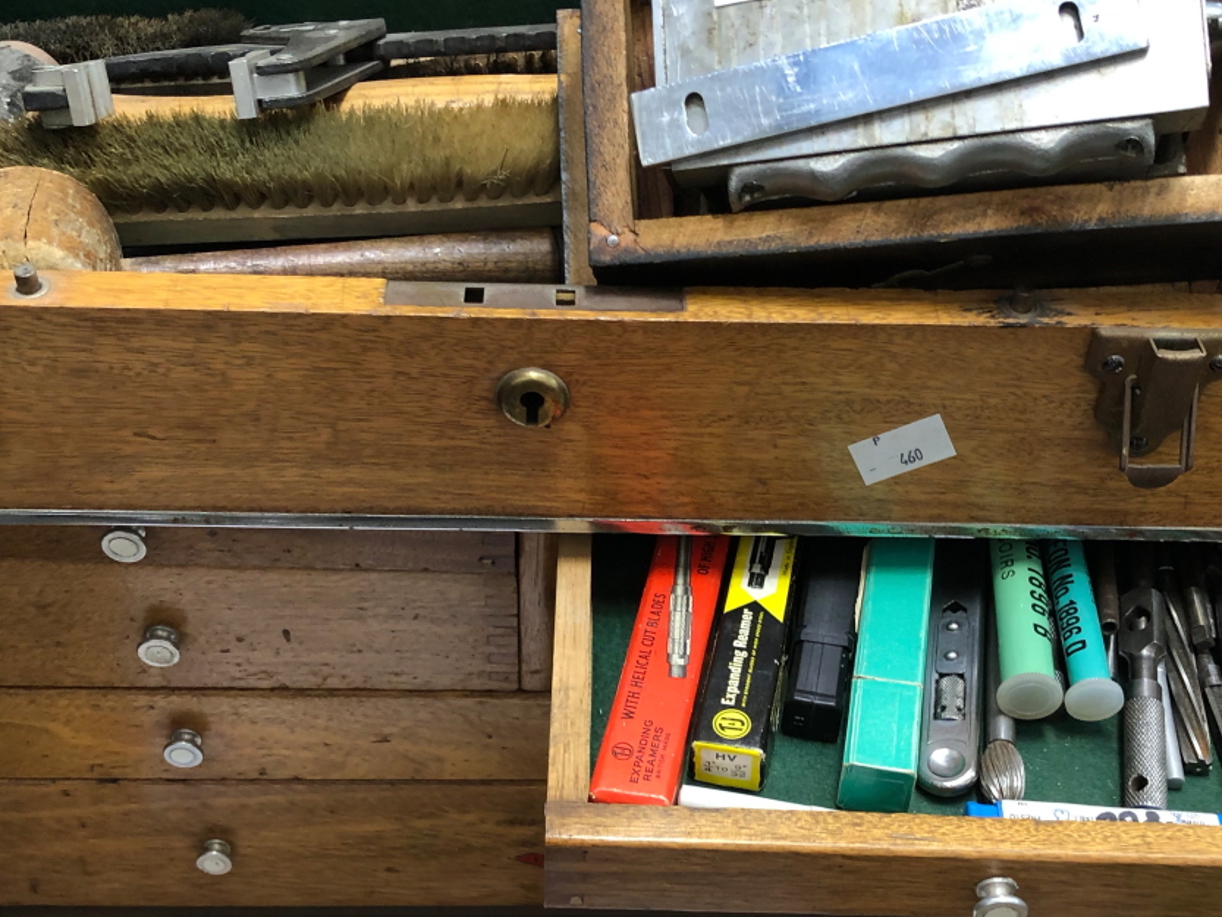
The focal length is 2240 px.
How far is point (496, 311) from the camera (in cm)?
69.5
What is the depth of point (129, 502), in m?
0.74
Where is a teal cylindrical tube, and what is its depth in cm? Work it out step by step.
Pixel: (1023, 631)
Edge pixels: (1012, 539), (1032, 716)
Apparent span = sqrt((1032 - 1012)**2 + (716 - 539)**2) = 178 px
Actual span ~ 5.9 cm
Distance = focal length * actual span / apparent span = 2240 * 5.9 / 178 = 74.2 cm
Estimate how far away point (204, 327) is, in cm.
69.1
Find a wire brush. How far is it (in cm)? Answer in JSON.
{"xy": [304, 153], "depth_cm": 81.2}
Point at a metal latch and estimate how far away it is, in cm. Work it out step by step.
Pixel: (1155, 392)
Edge pixels: (1124, 476), (1178, 330)
Apparent span = sqrt((1178 - 1124)**2 + (476 - 330)**2) = 156 px
Actual span ~ 4.9 cm
Distance = focal length * actual span / apparent span = 2240 * 4.9 / 156 = 70.4 cm
